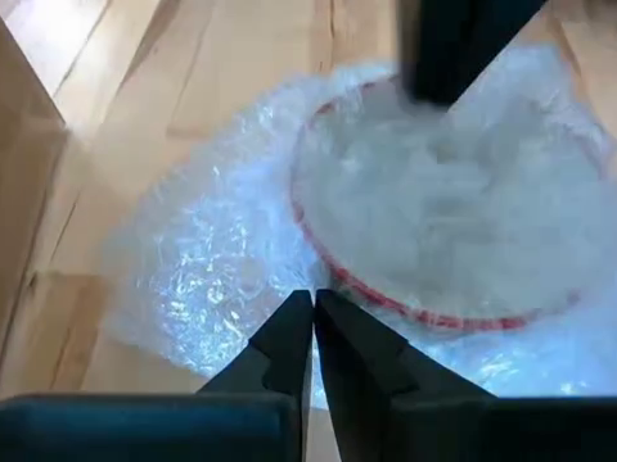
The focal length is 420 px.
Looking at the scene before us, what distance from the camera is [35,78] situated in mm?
227

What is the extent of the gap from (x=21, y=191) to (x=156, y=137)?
8.5cm

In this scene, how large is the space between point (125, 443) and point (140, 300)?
0.18 meters

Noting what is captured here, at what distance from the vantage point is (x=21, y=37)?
12.43 inches

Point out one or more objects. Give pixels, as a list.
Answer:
- wrap (248, 275)
- mug (440, 218)

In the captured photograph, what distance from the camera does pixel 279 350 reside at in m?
0.07

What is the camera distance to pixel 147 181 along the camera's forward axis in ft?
0.79

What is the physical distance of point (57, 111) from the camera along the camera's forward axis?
0.832ft

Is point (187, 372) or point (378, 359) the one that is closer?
point (378, 359)

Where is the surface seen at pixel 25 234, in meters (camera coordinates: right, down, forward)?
(-0.152, 0.002, 0.211)

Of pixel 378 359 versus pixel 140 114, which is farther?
pixel 140 114

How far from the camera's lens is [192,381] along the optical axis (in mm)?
181

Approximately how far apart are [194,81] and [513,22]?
243 mm

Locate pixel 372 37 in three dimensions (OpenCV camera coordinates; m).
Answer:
(0.048, -0.147, 0.321)

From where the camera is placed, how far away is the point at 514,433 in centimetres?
3.6

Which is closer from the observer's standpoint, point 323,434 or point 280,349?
point 280,349

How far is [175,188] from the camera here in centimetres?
23.6

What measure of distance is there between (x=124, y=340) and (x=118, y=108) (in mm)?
165
